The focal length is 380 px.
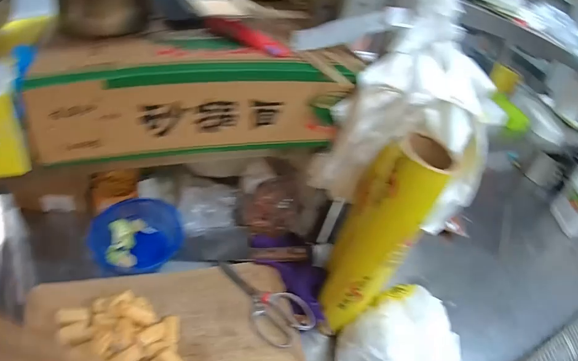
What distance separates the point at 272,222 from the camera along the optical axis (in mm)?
776

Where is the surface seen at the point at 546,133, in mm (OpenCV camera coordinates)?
(880, -178, 1054)

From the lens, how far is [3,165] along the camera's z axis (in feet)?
1.295

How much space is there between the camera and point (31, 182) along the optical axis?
2.256 ft

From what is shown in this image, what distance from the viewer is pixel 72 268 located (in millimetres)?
734

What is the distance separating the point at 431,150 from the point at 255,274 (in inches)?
16.35

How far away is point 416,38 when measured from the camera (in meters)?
0.484

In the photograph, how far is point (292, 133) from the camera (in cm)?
56.6

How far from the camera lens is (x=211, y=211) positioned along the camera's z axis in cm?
80.2

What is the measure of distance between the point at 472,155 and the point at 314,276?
400mm

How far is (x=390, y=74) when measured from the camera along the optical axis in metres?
0.507

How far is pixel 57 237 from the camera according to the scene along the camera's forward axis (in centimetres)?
73.7

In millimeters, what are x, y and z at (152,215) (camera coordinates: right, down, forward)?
(-277, 69, 734)

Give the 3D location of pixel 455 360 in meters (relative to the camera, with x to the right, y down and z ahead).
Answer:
(0.326, 0.317, 0.599)
